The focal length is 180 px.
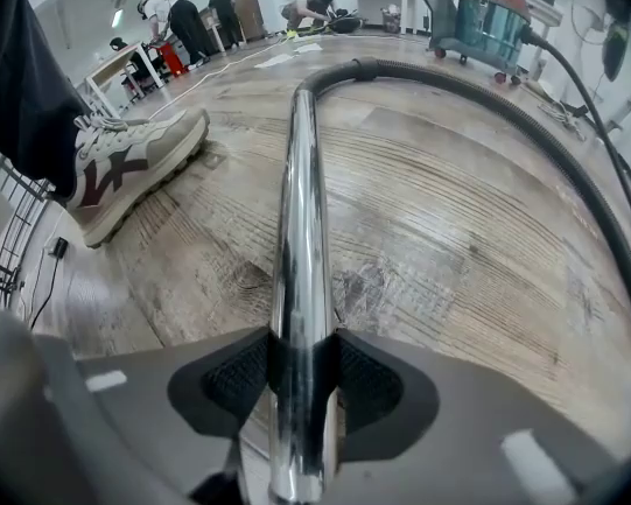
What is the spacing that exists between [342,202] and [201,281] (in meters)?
0.14

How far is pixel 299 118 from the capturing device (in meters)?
0.16

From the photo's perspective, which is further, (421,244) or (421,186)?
(421,186)

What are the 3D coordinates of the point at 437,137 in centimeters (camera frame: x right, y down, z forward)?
(15.4, -14.1, 17.1)

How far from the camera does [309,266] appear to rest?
115 millimetres

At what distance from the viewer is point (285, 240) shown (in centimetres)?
12.0

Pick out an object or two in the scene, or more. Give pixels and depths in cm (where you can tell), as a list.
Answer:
- chrome tube (301, 221): 12.3 cm
- hose (539, 127)
- vacuum cleaner (481, 18)
- floor (446, 255): 11.5 cm

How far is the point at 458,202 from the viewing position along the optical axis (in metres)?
0.13

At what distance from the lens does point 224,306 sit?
11.9cm

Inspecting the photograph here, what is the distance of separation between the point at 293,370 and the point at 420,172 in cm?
19.7

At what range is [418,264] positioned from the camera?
0.12 meters

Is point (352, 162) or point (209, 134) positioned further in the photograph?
point (209, 134)

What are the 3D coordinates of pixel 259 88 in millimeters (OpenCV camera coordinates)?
(-127, -384, 306)

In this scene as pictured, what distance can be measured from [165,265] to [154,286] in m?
0.02

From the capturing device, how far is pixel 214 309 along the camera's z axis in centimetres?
11.9

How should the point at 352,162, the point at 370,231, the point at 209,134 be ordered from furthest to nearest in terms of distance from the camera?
the point at 209,134 → the point at 352,162 → the point at 370,231

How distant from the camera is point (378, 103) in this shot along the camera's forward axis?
0.21 meters

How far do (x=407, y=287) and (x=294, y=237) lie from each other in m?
0.08
